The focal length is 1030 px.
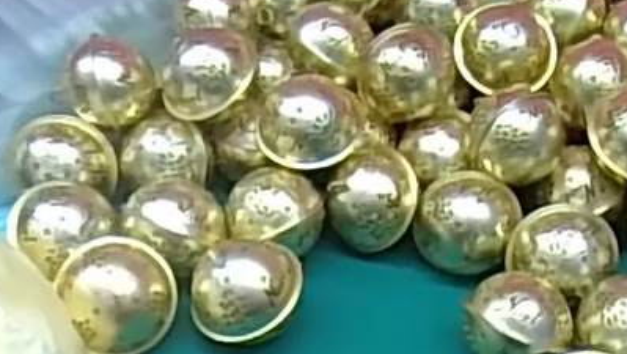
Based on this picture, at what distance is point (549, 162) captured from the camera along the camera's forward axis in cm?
61.5

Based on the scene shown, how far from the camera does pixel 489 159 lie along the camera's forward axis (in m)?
0.62

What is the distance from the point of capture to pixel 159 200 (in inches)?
23.24

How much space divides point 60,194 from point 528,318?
0.27 metres

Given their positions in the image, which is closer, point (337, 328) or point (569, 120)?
point (337, 328)

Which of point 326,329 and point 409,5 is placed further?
point 409,5

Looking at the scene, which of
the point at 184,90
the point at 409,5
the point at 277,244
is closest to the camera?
the point at 277,244

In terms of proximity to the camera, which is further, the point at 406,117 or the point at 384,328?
the point at 406,117

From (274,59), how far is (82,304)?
10.05 inches

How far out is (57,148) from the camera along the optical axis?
2.091ft

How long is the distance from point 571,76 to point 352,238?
17.7cm

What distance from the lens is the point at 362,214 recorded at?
0.61 metres

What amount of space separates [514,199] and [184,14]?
9.86 inches

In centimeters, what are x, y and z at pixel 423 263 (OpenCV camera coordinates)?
(6.7, 5.2, 62.3)

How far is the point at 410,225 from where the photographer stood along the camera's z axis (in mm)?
624

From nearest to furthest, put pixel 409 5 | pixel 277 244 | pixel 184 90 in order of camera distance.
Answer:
pixel 277 244
pixel 184 90
pixel 409 5

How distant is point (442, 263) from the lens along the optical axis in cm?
61.1

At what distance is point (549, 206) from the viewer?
605mm

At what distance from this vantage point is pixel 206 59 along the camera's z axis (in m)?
0.63

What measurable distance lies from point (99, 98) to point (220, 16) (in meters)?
0.10

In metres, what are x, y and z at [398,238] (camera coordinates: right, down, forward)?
(0.051, 0.037, 0.618)

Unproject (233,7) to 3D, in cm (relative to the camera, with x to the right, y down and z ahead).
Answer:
(-5.3, -11.2, 69.0)

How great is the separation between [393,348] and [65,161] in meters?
0.23
